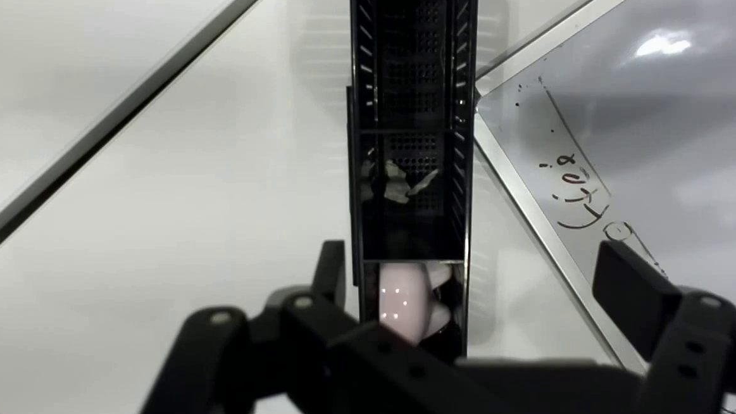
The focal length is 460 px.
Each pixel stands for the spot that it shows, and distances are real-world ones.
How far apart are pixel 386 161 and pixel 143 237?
219 mm

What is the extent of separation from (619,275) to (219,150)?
0.306 m

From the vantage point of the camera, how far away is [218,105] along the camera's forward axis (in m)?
0.361

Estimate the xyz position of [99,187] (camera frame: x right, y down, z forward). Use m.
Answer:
(-0.221, -0.016, 0.390)

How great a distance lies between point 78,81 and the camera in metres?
0.371

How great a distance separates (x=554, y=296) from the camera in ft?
1.170

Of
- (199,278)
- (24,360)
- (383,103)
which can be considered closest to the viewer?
(383,103)

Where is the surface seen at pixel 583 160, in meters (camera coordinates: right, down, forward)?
(0.156, -0.034, 0.330)

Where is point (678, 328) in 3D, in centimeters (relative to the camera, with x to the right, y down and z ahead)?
(6.5, 2.6, 9.6)

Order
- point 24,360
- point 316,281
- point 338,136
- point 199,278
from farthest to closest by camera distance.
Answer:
point 24,360, point 199,278, point 338,136, point 316,281

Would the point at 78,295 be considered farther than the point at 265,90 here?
Yes

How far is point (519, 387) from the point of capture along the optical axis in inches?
3.46

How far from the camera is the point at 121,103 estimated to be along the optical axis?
0.370 meters

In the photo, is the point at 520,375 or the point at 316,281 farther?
the point at 316,281

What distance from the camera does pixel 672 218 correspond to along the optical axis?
331 mm

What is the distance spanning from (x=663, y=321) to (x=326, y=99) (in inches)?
10.86

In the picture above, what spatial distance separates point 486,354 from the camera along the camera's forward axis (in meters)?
0.375

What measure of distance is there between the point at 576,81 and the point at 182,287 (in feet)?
1.147

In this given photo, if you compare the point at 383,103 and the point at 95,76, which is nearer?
the point at 383,103

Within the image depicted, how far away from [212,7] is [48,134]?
17.3 centimetres

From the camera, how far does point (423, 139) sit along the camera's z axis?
324mm

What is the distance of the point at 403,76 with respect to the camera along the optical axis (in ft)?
1.049

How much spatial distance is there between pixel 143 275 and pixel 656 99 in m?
0.422
